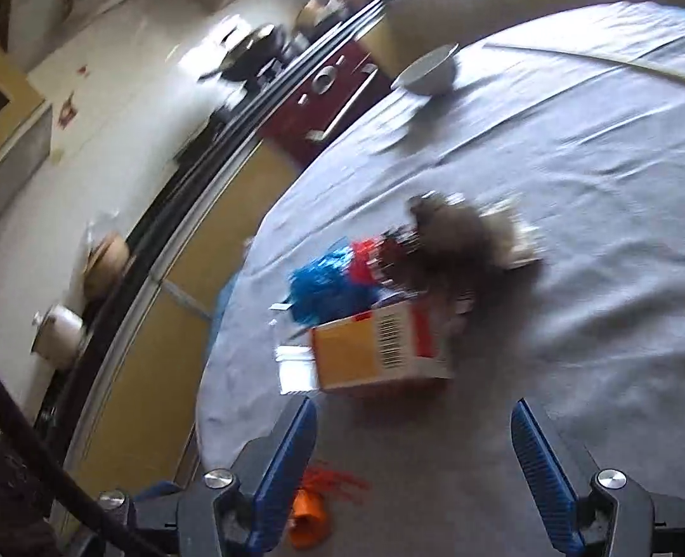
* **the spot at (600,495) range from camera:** 2.3 inches
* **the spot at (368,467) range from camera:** 9.8 inches
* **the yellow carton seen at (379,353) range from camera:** 9.2 inches
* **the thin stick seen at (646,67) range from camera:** 10.7 inches
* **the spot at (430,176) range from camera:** 16.8 inches
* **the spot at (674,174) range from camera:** 7.8 inches
